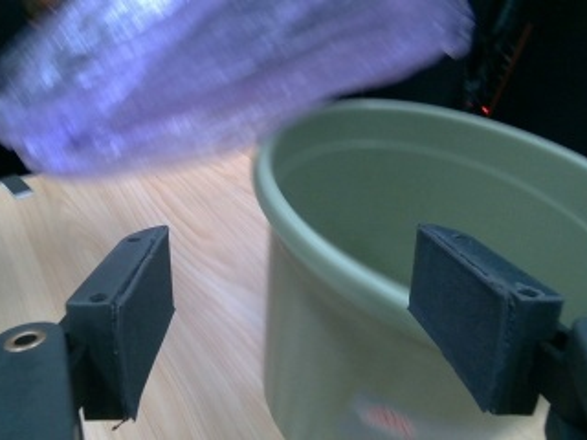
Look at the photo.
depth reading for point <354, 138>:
12.0 inches
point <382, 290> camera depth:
6.0 inches
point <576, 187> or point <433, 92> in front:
point <576, 187>
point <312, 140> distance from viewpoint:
11.1 inches
